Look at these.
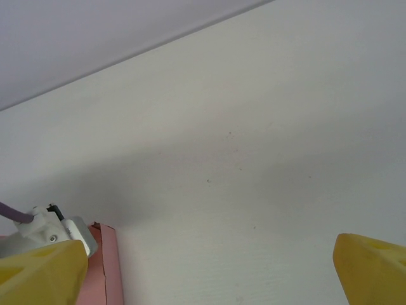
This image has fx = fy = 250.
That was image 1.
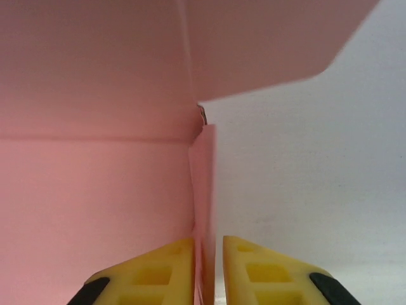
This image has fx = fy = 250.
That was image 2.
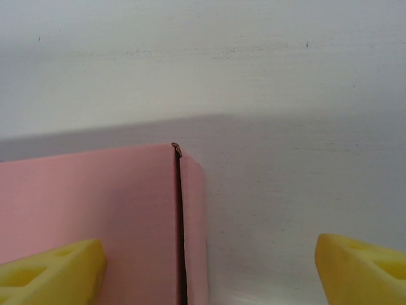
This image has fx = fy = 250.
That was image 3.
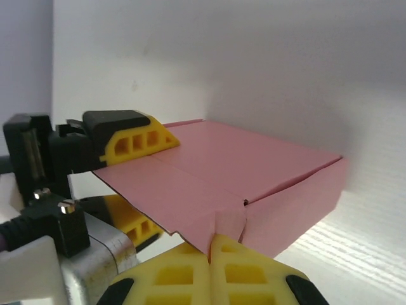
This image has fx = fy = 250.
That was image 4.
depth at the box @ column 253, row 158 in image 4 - 5.9 in.
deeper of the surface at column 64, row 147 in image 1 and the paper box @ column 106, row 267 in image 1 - The surface at column 64, row 147 in image 1.
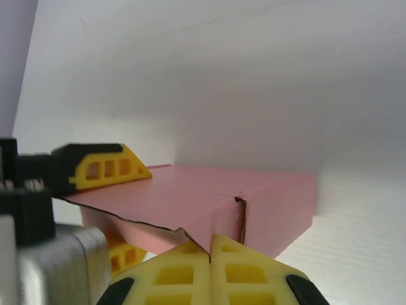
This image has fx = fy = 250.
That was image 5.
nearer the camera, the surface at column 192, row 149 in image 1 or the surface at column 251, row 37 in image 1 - The surface at column 192, row 149 in image 1.
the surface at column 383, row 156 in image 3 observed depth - 4.6 in.
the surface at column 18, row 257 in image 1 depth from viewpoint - 3.0 in.
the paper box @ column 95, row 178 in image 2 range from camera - 4.4 in.
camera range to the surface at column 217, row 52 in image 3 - 5.8 in.
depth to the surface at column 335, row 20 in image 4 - 7.1 in.
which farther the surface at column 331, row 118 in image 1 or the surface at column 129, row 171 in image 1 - The surface at column 129, row 171 in image 1.
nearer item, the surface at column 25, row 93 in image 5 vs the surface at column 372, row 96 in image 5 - The surface at column 372, row 96 in image 5.
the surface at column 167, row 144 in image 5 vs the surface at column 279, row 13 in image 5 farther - The surface at column 167, row 144 in image 5.
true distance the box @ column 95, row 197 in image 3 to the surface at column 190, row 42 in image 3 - 4.2 in.
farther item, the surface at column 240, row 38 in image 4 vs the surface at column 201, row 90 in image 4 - The surface at column 201, row 90 in image 4.
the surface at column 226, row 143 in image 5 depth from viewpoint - 9.6 in.
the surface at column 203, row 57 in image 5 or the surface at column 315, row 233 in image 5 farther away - The surface at column 203, row 57 in image 5.
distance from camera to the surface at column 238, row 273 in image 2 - 2.6 in.
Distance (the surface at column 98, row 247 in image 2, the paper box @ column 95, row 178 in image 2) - 1.3 in.
